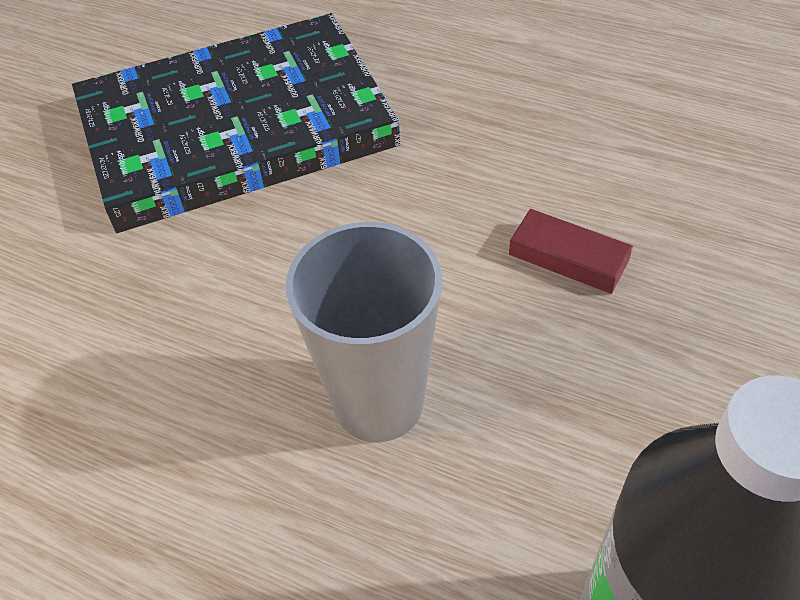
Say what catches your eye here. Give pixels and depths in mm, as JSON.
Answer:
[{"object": "cup", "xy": [368, 302], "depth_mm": 419}, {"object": "book", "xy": [230, 120], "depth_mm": 554}]

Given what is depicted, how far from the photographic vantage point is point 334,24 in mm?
613

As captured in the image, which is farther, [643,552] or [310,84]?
[310,84]

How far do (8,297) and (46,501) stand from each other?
0.460 feet

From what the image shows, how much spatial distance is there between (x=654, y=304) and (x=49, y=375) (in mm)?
336

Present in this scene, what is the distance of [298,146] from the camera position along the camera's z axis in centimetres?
53.6

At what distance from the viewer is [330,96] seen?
0.565 m

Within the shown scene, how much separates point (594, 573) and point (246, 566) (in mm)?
165

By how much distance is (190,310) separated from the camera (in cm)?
48.8

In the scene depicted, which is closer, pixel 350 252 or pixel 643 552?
pixel 643 552

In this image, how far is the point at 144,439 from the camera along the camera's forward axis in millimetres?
438

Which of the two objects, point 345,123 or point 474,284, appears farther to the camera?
point 345,123

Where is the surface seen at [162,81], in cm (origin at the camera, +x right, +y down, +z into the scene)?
(-16.2, -14.9, 58.2)

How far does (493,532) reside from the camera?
1.312ft

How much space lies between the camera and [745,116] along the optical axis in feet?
1.861

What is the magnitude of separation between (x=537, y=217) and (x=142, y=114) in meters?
0.268

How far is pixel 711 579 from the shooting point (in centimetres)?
24.1

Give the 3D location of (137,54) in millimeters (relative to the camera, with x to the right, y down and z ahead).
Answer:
(-196, -184, 637)
